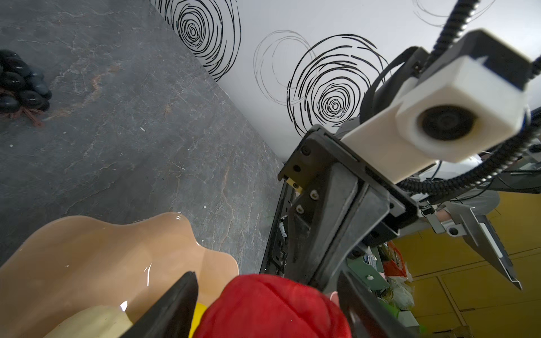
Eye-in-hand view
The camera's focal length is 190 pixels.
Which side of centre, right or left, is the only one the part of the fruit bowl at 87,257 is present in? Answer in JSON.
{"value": "left"}

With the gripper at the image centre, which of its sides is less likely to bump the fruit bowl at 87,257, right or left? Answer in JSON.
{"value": "right"}

